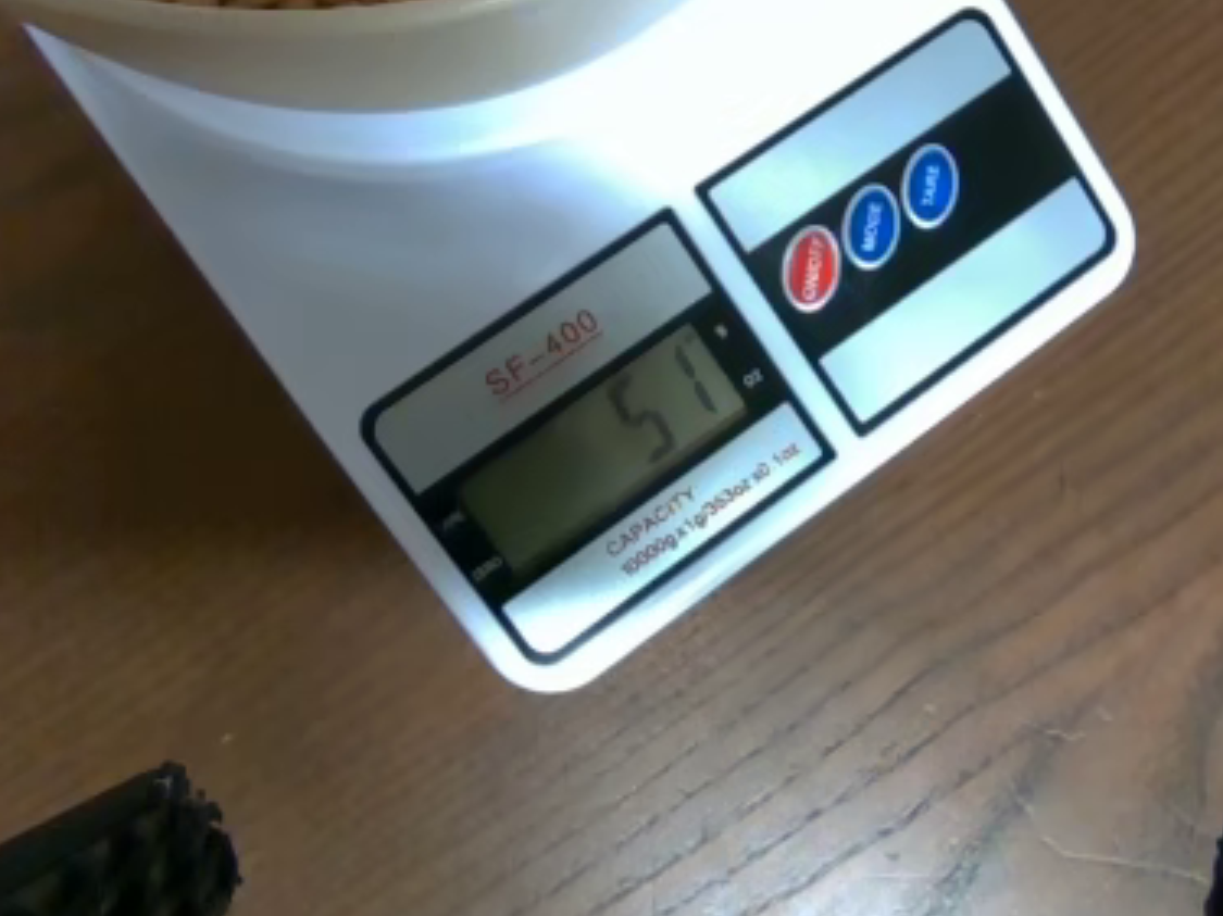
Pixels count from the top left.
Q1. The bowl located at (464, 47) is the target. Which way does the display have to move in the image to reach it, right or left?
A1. Left.

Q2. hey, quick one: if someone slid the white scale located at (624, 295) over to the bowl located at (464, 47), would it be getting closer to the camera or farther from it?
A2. Closer.

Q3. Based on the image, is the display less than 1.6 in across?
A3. Yes.

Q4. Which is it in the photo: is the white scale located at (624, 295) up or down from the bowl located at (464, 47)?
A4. Down.

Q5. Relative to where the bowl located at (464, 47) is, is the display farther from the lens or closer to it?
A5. Farther.

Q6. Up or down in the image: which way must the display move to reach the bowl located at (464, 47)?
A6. Up.

